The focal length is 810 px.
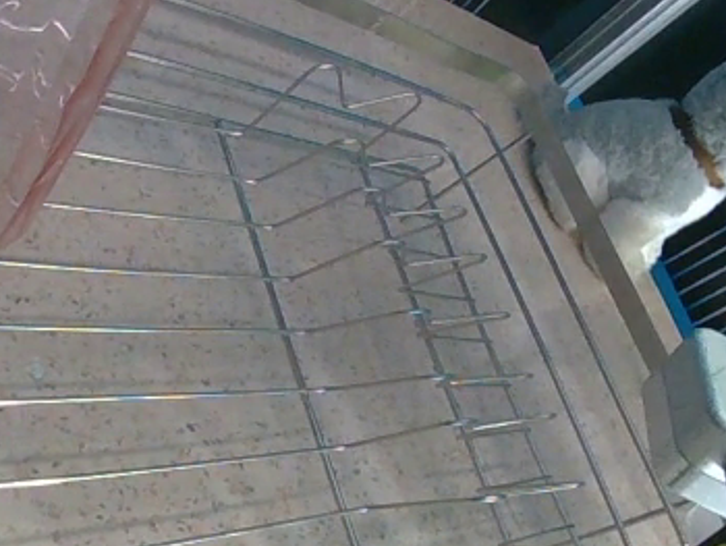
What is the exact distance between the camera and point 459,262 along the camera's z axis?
0.581m

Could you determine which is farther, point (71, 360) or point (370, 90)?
point (370, 90)

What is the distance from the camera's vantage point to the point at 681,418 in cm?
19.3

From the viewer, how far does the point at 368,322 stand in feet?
1.571

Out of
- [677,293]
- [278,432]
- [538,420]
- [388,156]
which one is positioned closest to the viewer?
[278,432]

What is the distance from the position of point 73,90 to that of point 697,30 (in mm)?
807

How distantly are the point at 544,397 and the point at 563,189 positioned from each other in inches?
8.37

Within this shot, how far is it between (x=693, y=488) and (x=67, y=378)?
0.796 ft

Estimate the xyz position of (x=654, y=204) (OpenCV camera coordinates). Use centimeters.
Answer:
(23.9, -5.5, 68.9)

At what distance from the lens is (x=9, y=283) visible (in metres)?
0.330

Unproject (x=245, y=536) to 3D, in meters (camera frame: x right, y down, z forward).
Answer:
(-0.051, 0.115, 0.341)

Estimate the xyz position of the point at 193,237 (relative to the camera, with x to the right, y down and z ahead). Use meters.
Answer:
(-0.088, -0.018, 0.419)

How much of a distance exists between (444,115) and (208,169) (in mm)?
291

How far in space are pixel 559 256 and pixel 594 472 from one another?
21.7 centimetres

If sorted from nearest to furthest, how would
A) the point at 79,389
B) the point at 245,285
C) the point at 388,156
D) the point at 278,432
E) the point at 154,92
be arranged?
1. the point at 79,389
2. the point at 278,432
3. the point at 245,285
4. the point at 154,92
5. the point at 388,156

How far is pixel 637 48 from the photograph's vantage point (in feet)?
3.088

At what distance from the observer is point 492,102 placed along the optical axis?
2.543ft

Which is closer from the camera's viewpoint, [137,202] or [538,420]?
[137,202]

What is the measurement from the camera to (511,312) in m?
0.597

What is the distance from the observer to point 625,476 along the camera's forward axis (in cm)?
58.4

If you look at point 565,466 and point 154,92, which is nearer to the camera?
point 154,92

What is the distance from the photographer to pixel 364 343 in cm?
46.6

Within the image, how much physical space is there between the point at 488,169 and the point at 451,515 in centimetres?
34.4
